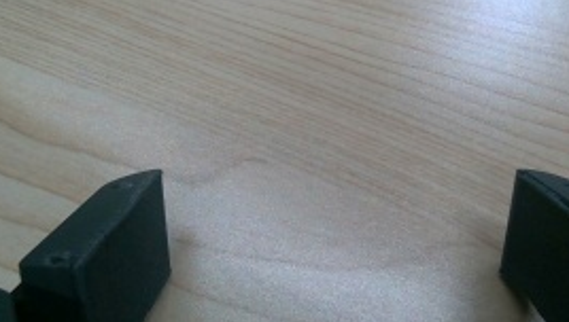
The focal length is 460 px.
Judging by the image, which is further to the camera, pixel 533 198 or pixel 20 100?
pixel 20 100

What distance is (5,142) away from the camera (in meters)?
0.125

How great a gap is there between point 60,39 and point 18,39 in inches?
0.52

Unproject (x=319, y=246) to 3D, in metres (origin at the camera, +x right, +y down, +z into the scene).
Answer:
(0.008, 0.020, 0.107)

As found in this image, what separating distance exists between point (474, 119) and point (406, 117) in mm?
18

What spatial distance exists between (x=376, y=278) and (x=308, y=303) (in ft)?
0.054

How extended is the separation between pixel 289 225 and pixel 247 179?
0.054 ft

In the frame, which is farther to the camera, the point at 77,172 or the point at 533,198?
the point at 77,172

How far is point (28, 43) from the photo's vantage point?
0.466ft

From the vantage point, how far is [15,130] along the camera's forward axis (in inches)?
4.99

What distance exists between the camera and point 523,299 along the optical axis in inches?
3.92

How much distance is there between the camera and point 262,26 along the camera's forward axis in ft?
0.466

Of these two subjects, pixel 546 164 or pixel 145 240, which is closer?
pixel 145 240

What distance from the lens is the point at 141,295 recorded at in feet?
0.259

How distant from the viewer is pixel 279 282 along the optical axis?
10.4cm

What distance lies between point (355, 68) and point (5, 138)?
98 millimetres

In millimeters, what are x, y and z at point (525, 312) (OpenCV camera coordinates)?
(53, 33, 98)

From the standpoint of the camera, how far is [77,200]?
116 mm

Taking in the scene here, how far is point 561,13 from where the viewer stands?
0.141 m

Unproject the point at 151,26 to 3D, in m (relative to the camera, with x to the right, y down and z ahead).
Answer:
(-0.041, -0.041, 0.144)

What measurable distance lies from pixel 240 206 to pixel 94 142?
0.044 m
